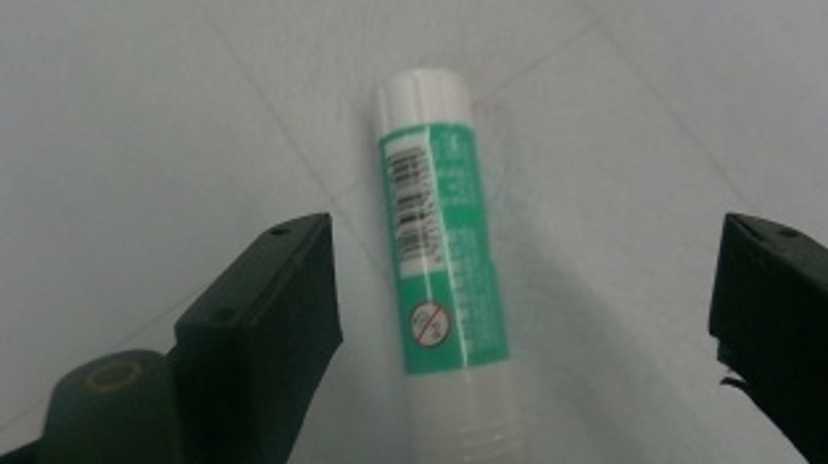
[INFO] grip width for the green label at [452, 330]: 2.2 cm
[INFO] camera-to-small bottle cap at [423, 96] distance: 13.8 cm
[INFO] dist the green label at [452, 330] to the small bottle cap at [423, 96]: 5.6 cm
[INFO] the green label at [452, 330] depth from viewpoint: 13.0 cm
[INFO] the green label at [452, 330] span: 5.6 cm
